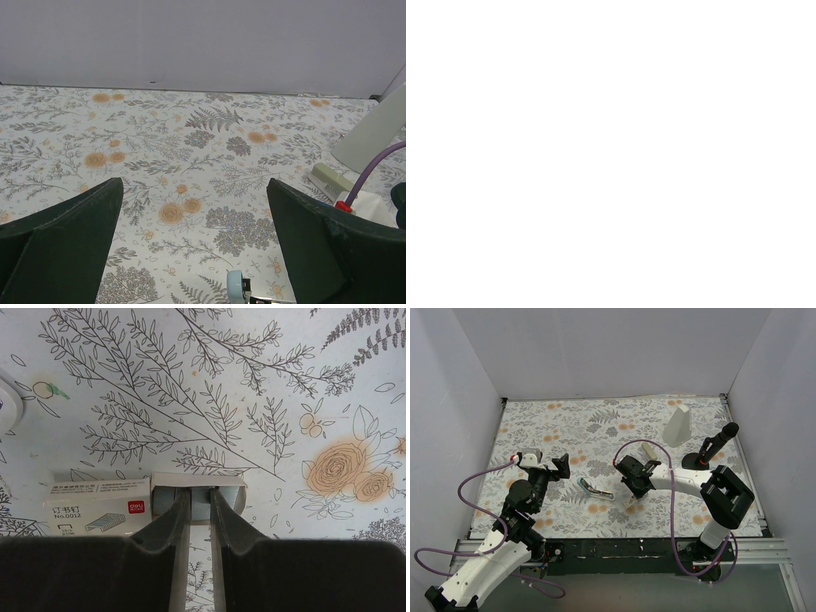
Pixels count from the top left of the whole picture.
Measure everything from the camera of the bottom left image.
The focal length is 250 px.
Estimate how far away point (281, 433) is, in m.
0.149
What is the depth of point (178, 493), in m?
0.133
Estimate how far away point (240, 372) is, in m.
0.127
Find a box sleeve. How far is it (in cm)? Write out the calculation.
Location: (98, 506)
Endpoints: (46, 511), (150, 505)
Span in pixels = √((150 − 46)² + (511 − 505)²) = 104 px
Physical span ≈ 5.4 cm
Distance from the camera = focal length × physical span ÷ span in pixels = 250 × 5.4 ÷ 104 = 13.0 cm
